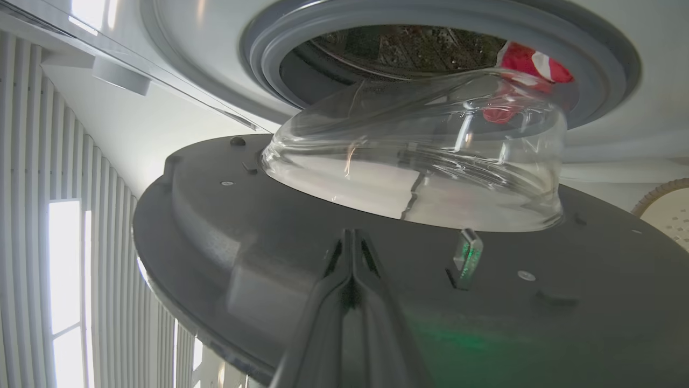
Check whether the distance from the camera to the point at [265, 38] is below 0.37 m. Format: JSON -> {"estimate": true}
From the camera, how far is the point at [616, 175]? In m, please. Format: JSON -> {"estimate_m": 0.309}
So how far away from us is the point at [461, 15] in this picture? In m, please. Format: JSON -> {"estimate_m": 0.110}
